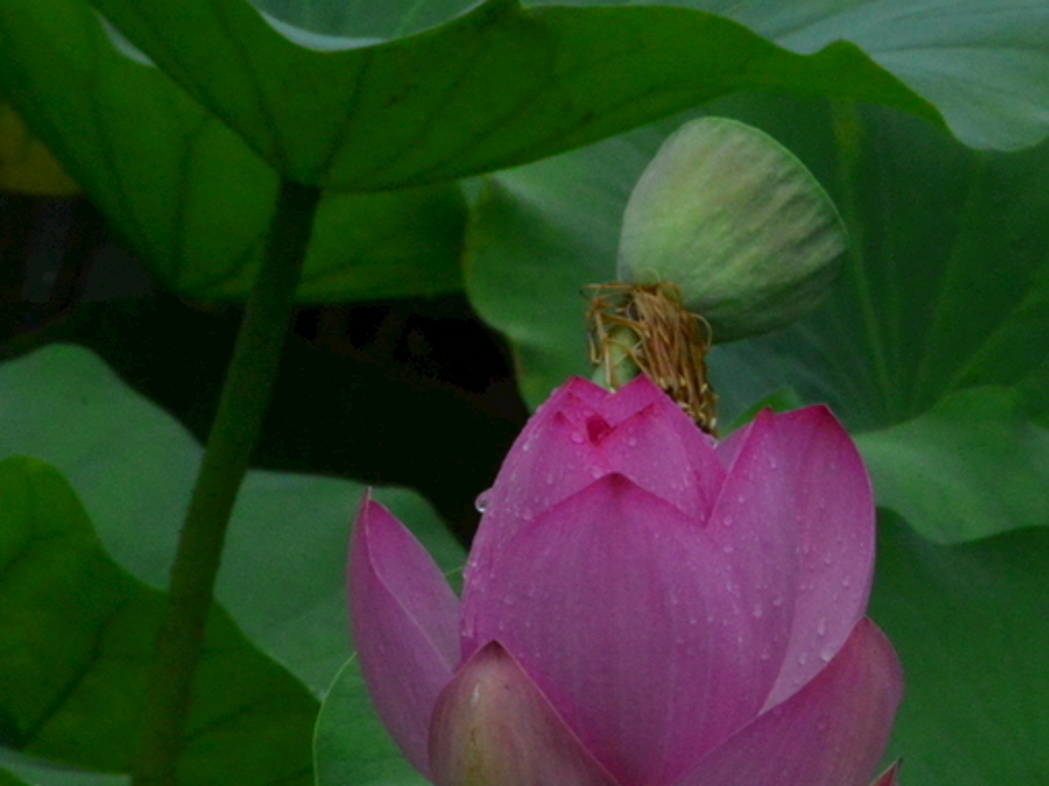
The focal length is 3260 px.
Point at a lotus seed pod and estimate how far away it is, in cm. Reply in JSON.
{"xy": [731, 228], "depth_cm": 97.5}
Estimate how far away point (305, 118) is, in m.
1.099
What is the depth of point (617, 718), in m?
0.725
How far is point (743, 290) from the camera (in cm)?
97.6
